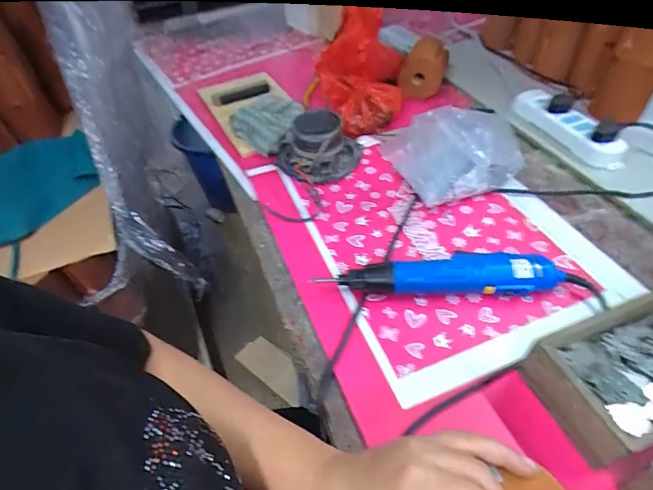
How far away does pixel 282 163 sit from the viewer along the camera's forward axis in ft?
2.10

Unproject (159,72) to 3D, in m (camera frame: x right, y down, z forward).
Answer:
(-0.369, -0.382, 0.894)

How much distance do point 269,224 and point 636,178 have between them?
54.0 cm

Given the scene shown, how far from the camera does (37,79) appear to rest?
91.6 cm

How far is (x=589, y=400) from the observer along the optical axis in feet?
1.08

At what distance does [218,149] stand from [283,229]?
22.2 centimetres

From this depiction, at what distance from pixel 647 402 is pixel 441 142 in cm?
37.5

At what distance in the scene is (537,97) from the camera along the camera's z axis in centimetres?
73.4

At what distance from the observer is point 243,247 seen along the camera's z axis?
1.50 m

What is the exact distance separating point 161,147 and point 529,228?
1.22m

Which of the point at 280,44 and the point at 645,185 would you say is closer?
the point at 645,185

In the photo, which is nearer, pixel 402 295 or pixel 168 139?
pixel 402 295

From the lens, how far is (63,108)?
955 millimetres

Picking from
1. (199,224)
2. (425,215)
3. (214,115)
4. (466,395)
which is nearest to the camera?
(466,395)

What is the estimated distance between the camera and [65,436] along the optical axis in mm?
166

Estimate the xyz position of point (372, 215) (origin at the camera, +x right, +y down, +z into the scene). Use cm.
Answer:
(6.5, -4.2, 57.1)

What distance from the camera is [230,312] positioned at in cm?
151.0

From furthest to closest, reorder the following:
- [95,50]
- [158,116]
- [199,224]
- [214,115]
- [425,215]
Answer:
[199,224] > [158,116] > [95,50] > [214,115] > [425,215]

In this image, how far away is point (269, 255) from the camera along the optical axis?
1.755ft

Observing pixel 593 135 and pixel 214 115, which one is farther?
pixel 214 115

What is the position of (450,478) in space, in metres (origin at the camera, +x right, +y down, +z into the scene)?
(0.069, 0.130, 0.226)

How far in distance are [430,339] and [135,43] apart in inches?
39.86

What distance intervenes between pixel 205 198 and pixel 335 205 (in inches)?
49.35
